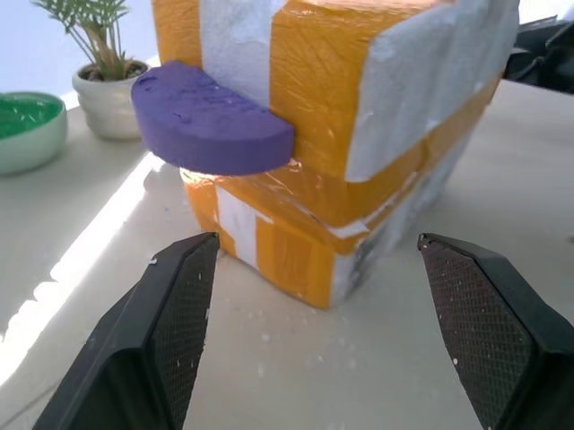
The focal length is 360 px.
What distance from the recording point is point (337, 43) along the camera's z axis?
0.431 ft

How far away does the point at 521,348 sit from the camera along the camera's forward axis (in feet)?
0.202

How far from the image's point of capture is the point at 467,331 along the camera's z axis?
0.258 ft

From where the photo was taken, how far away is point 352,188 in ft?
0.577

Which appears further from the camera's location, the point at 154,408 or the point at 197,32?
the point at 197,32

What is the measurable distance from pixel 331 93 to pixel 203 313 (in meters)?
0.101

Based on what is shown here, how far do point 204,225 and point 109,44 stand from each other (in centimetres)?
28.3

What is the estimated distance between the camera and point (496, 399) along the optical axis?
0.223ft

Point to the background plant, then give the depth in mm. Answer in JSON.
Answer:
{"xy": [99, 53], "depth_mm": 413}

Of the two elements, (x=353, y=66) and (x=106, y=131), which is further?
(x=106, y=131)

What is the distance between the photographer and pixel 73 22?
0.364 m

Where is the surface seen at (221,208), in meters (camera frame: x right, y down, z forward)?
(-0.048, -0.006, 0.260)

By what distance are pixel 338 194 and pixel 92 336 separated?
0.136 metres

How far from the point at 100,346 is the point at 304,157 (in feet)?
0.434

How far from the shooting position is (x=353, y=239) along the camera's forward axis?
0.206 metres

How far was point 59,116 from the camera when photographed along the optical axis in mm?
398

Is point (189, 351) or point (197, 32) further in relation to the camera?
point (197, 32)

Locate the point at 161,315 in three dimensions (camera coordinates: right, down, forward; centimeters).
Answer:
(-2.3, 1.8, 6.4)
